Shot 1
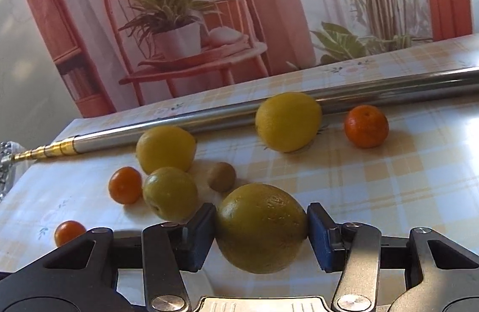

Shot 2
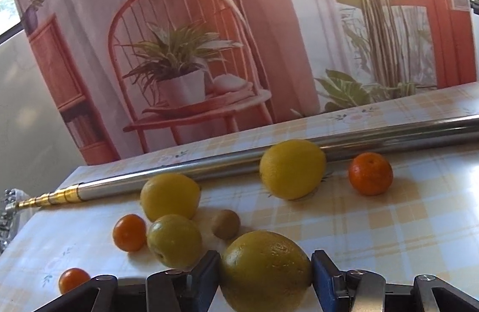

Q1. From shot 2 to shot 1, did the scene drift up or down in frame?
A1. up

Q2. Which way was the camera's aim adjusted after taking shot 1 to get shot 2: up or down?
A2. up

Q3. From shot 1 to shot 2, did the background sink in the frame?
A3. yes

